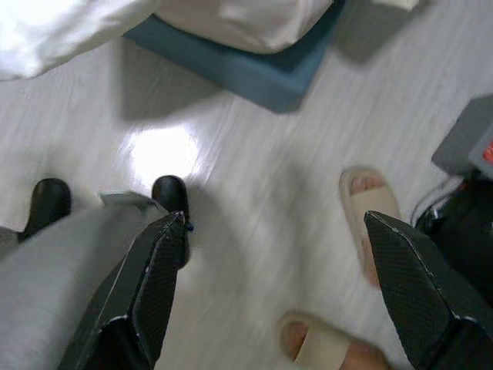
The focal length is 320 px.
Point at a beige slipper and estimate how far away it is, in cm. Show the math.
Pixel: (324, 347)
Edge pixels: (278, 329), (345, 357)
Size in the image = sqrt((345 - 278)^2 + (357 - 329)^2) = 73 px
Physical size ≈ 14.7 cm
Distance = focal length * physical size / size in the image = 320 * 14.7 / 73 = 64.4 cm
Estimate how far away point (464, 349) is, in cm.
7.0
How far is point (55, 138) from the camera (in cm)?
64.4
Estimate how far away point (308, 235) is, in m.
0.729
